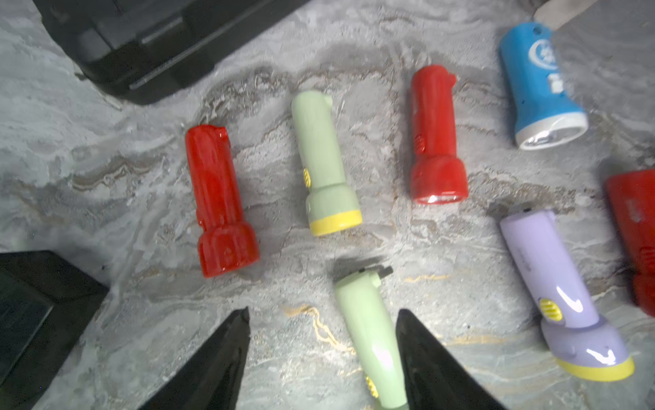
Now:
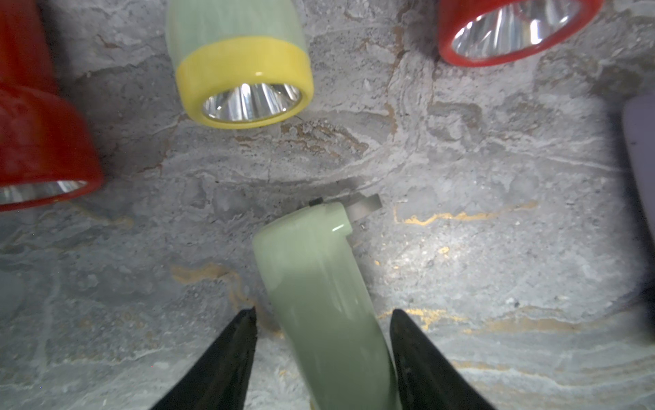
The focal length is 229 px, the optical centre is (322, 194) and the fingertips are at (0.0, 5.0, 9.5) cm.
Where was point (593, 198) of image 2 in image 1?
[497, 266]
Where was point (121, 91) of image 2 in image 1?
[264, 214]
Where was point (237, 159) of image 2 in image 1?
[319, 247]
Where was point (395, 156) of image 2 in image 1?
[396, 246]
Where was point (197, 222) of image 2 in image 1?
[297, 281]
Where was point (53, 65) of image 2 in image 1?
[241, 206]
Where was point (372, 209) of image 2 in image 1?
[387, 273]
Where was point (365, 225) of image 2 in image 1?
[384, 282]
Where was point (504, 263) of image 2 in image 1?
[458, 302]
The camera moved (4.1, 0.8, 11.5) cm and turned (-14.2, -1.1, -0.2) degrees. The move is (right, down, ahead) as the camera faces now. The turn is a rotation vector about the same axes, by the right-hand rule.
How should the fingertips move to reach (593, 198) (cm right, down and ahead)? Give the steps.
In image 1: (497, 266)
Lens distortion: small
With the camera's turn undone = (497, 266) rotated by (14.2, 1.1, 0.2) degrees = (496, 208)
Parallax in x = 496 - 593 = -97 px
Pixels from centre = 496 - 322 = 174 px
Depth = (focal length · move right - pixels from centre · move ahead) / parallax = (229 · 4.1 - 174 · 11.5) / (-97) = (938.9 - 2001) / (-97) = -1062.1 / (-97) = 10.9 cm
Right of the camera = (x - centre x) · depth / focal length = (593 - 322) · 10.9 / 229 = 12.9 cm
Down from the camera = (y - centre y) · depth / focal length = (198 - 194) · 10.9 / 229 = 0.2 cm
From the fingertips = (right, down, depth) - fingertips = (12.9, 0.2, 10.9) - (0.0, 5.0, 9.5) = (12.9, -4.8, 1.4) cm
Between the fingers? no
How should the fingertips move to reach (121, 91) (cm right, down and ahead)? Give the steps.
In image 1: (264, 214)
Lens distortion: small
With the camera's turn undone = (264, 214) rotated by (14.2, 1.1, 0.2) degrees = (268, 157)
Parallax in x = 268 - 121 = 147 px
Pixels from centre = 268 - 322 = -54 px
Depth = (focal length · move right - pixels from centre · move ahead) / parallax = (229 · 4.1 - (-54) · 11.5) / 147 = (938.9 - (-621)) / 147 = 1559.9 / 147 = 10.6 cm
Right of the camera ≈ -9.3 cm
Down from the camera ≈ -4.5 cm
From the fingertips = (right, down, depth) - fingertips = (-9.3, -4.5, 10.6) - (0.0, 5.0, 9.5) = (-9.3, -9.5, 1.1) cm
Between the fingers? no
